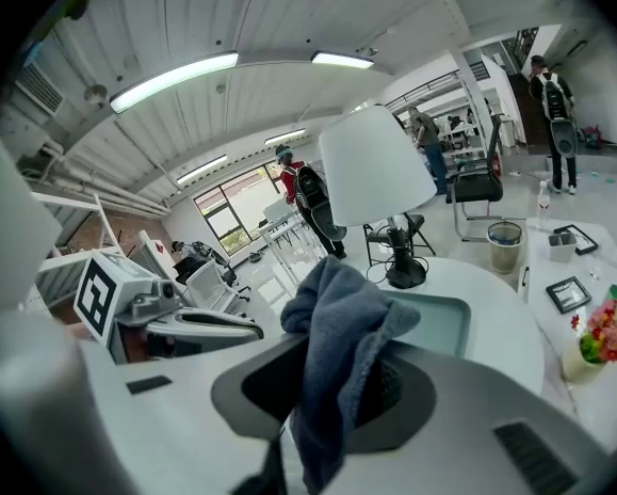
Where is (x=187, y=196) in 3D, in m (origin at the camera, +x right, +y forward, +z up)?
(-3.259, 3.707, 1.351)

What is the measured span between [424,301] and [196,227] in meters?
4.847

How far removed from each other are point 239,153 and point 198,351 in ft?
14.912

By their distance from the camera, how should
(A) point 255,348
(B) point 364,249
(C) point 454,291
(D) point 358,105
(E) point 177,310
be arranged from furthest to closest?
(D) point 358,105
(B) point 364,249
(C) point 454,291
(E) point 177,310
(A) point 255,348

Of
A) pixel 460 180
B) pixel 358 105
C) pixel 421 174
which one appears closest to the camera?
pixel 421 174

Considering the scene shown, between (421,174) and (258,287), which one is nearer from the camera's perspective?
(421,174)

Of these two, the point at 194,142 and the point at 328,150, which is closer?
the point at 328,150

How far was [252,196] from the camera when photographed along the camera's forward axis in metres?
4.355

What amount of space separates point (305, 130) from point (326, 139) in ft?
15.139

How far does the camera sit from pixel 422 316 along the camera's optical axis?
243 mm

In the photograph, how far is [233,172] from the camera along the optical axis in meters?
4.077

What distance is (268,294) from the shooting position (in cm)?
212.8

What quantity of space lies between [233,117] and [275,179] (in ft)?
7.363

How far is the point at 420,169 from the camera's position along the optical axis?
0.201 m

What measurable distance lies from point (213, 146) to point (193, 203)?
1790 millimetres

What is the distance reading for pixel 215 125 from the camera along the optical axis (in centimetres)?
229.0

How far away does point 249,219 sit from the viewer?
4.366 m

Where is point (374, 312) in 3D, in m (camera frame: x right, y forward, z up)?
(0.036, 0.079, -0.035)

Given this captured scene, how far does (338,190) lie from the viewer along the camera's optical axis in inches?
10.02

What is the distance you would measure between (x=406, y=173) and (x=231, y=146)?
4038mm

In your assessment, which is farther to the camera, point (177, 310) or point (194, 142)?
point (194, 142)

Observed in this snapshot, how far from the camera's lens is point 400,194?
0.199 m

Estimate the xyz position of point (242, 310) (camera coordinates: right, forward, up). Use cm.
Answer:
(-89.7, 201.3, -84.4)
